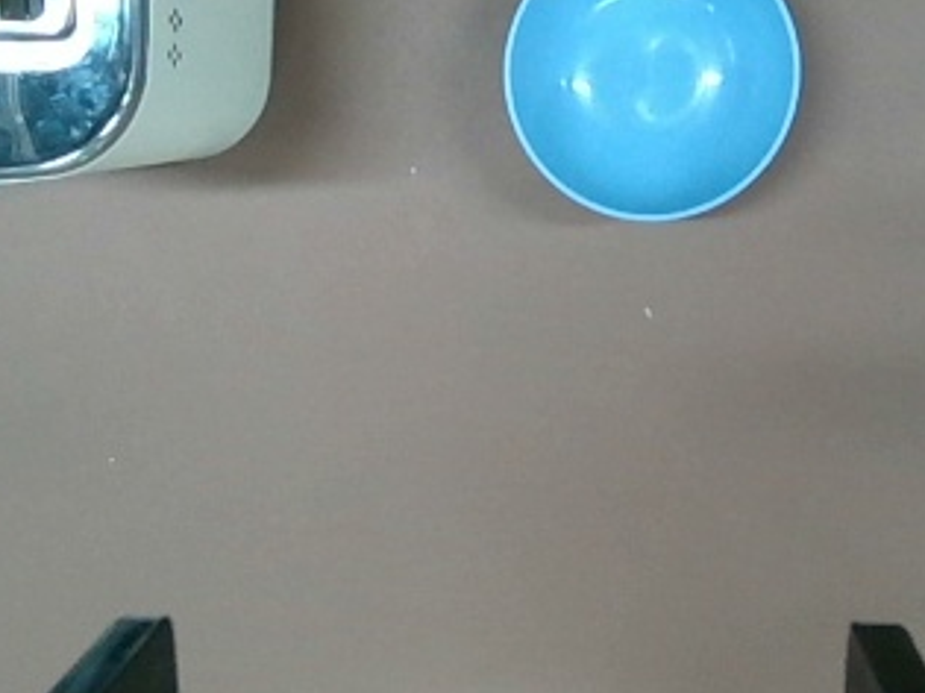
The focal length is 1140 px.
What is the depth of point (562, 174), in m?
0.55
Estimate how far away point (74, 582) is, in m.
0.62
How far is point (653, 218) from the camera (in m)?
0.54
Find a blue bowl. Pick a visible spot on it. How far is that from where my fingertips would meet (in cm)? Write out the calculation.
Where the fingertips would meet: at (510, 692), depth ≈ 16.4 cm
Blue bowl: at (653, 51), depth ≈ 55.5 cm
Ahead = object depth - fingertip depth = 55.5 - 16.4 = 39.1 cm
Right of the fingertips ≈ 4.5 cm
Down from the fingertips ≈ -16.5 cm
Distance = √(ahead² + right² + down²) = √(39.1² + 4.5² + (-16.5)²) = 42.7 cm
